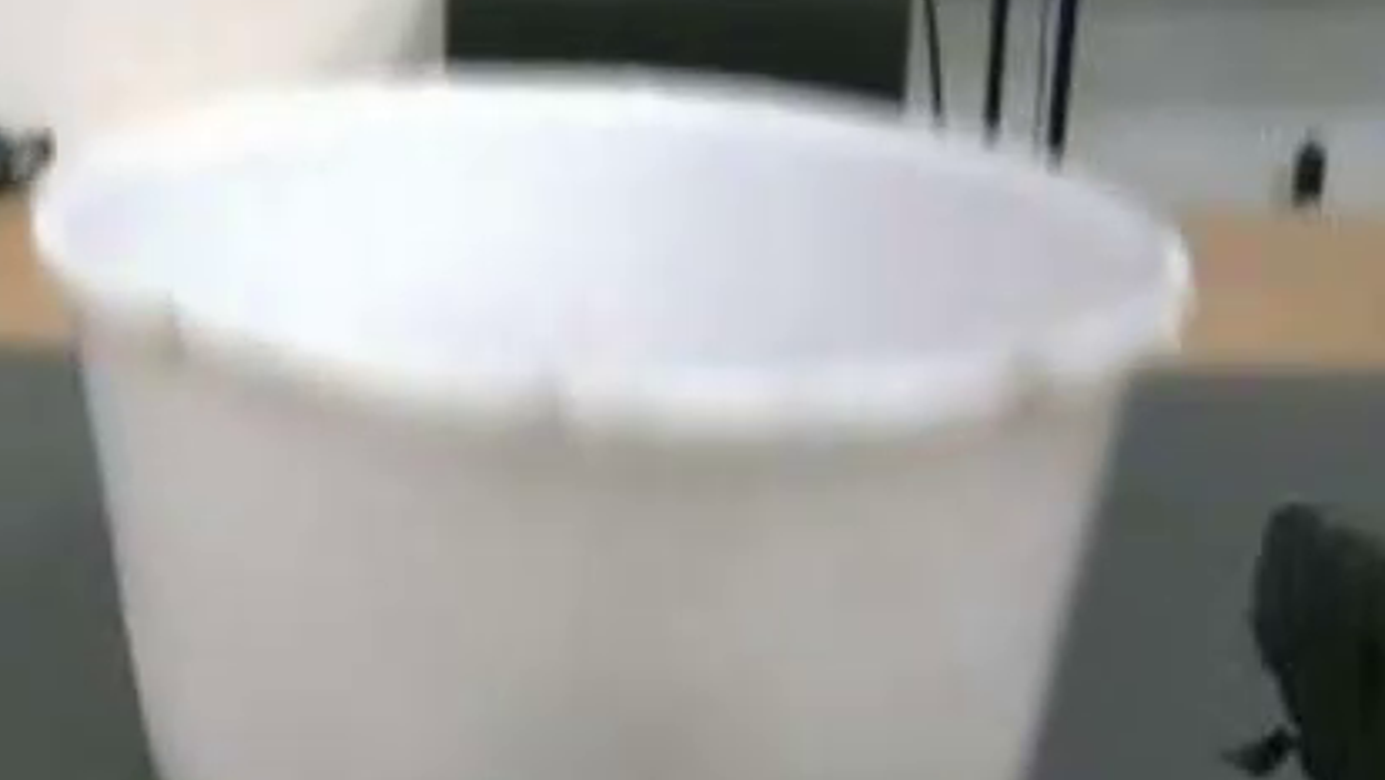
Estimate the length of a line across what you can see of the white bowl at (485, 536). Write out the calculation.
Actual size ≈ 18.3 cm
Endpoints: (104, 514), (1080, 571)
Size in pixels = √((1080 - 104)² + (571 - 514)²) = 978 px
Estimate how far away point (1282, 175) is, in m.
3.081
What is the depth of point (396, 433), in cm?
25.7
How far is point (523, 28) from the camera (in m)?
0.700
